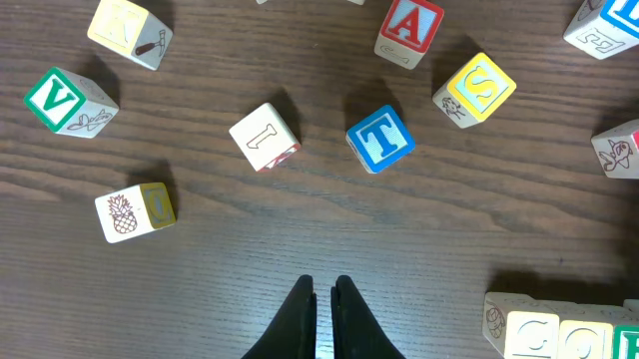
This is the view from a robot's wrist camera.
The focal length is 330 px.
1. Which side of the yellow block at (482, 86), right or left as the camera sees it, would you poke so that it slides closer to the pineapple block at (136, 213)?
right
2. Turning the photo upside down by flipping it top to bottom, on which side would the pineapple block at (136, 213) appear, right or left?
left
3. Suppose you stand behind the camera facing the same way. Which shoulder, right or left, is the yellow block at (482, 86) farther from?
left
